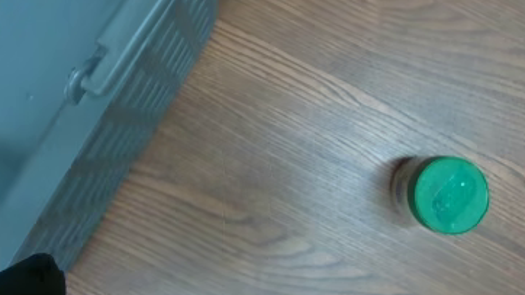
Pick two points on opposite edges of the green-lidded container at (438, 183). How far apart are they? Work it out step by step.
True span ≈ 6.2 cm
Opposite edges: (440, 157), (440, 231)
Span in pixels = 231 − 157 = 74 px
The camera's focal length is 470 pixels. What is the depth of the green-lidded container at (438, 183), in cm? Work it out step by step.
Distance from the camera = focal length × true span / span in pixels = 470 × 6.2 / 74 = 39.4 cm
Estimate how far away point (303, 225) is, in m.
0.47
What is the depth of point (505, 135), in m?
0.49
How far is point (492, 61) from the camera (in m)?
0.50
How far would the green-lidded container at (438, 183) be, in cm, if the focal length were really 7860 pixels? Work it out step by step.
Distance from the camera = focal length × true span / span in pixels = 7860 × 6.2 / 74 = 658.5 cm
